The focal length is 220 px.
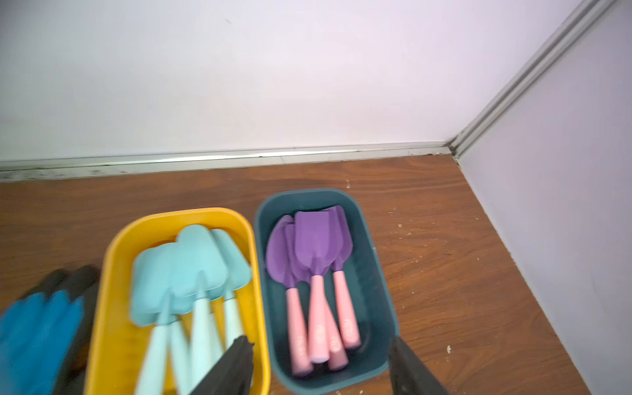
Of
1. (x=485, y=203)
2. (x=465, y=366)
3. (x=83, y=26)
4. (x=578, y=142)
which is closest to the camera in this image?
(x=83, y=26)

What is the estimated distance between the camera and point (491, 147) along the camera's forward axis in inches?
20.56

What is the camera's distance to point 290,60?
317 mm

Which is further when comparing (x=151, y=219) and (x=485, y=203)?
(x=485, y=203)

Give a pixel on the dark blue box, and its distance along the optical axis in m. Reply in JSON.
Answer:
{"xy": [371, 267], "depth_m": 0.339}

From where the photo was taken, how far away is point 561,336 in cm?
42.1

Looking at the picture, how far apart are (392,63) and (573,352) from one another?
58.5 cm

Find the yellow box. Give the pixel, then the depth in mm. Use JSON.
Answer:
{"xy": [112, 274], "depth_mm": 246}

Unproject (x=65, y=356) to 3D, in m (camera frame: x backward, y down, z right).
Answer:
(-0.238, 0.143, -0.273)

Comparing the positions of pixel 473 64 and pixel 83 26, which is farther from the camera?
pixel 473 64

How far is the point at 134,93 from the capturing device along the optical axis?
0.316 meters

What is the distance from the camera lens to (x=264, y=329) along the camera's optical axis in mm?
253

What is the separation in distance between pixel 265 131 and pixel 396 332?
37.8 cm

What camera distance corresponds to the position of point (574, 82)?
380 mm

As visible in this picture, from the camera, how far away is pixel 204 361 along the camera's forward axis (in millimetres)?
235

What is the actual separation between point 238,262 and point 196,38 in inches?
10.61

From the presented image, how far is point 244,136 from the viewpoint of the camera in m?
0.424

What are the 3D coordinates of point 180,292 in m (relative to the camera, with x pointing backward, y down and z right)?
(-0.272, 0.090, -0.167)

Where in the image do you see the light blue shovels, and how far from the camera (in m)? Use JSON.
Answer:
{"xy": [191, 264], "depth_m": 0.282}

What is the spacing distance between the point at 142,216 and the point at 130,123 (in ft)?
0.461
